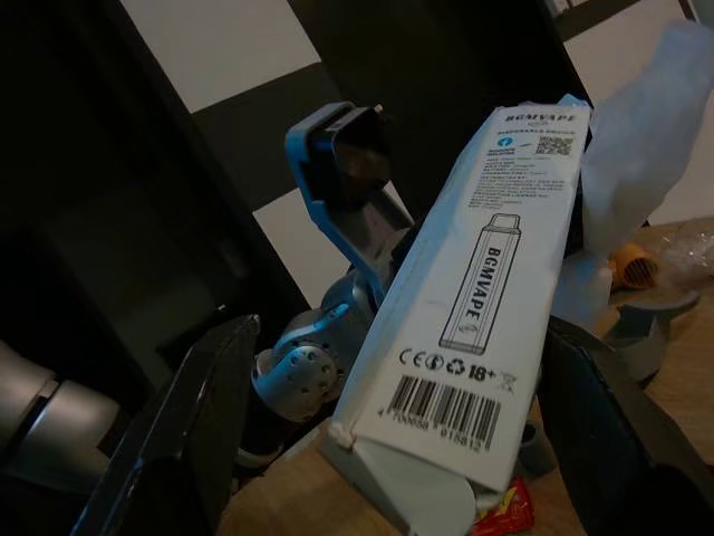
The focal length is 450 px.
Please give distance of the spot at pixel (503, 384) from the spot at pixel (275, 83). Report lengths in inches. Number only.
36.3

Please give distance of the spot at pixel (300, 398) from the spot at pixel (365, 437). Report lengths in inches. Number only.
8.5

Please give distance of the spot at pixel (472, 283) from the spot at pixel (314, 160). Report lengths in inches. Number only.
5.0

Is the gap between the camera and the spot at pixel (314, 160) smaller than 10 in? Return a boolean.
True

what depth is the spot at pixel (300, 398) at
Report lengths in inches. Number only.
11.5

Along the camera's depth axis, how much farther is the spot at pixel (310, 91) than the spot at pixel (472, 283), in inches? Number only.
32.2

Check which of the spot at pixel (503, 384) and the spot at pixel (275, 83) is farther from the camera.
spot at pixel (275, 83)

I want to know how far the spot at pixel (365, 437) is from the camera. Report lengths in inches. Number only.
3.4

